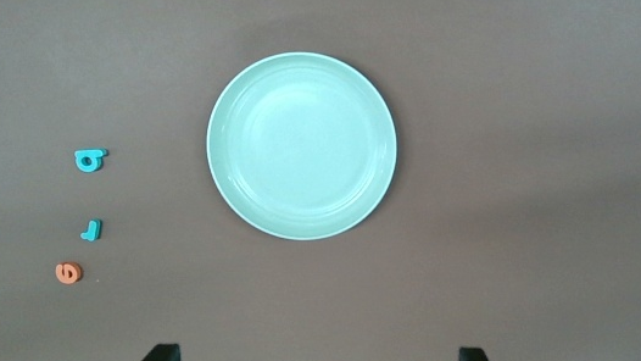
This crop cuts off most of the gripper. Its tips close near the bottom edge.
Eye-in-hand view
<question>how much sideways and how much vertical for the gripper to target the pale green plate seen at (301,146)
In inches, please. Digits only. Count right and up as positive.</question>
<answer>[-1.7, 2.4]</answer>
<question>How far should the end effector advance along its axis to be level with the pale green plate in inches? Digits only.</question>
<answer>14.2</answer>
